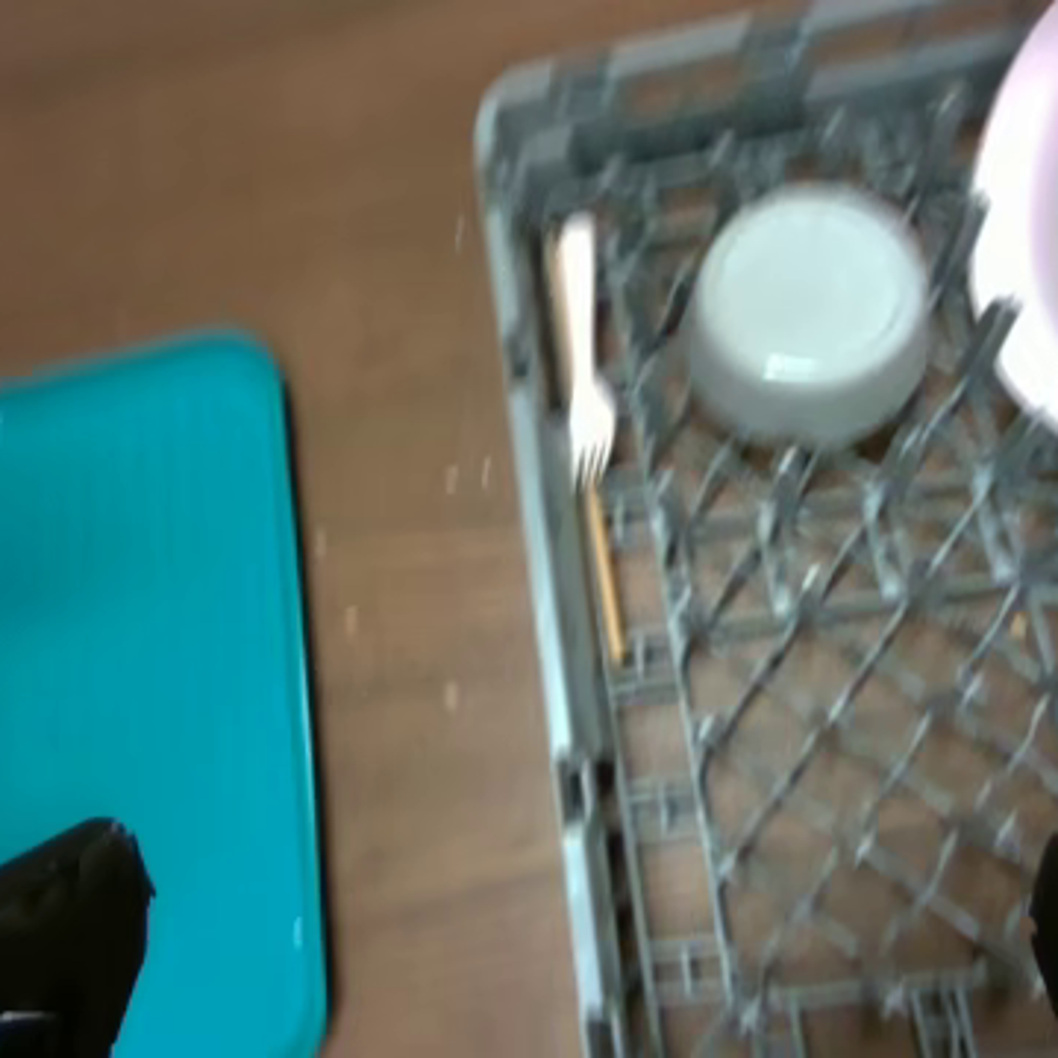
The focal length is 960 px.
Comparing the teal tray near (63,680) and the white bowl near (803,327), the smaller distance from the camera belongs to the white bowl.
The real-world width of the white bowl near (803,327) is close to 10.0 cm.
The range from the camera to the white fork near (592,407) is 48.2 cm.
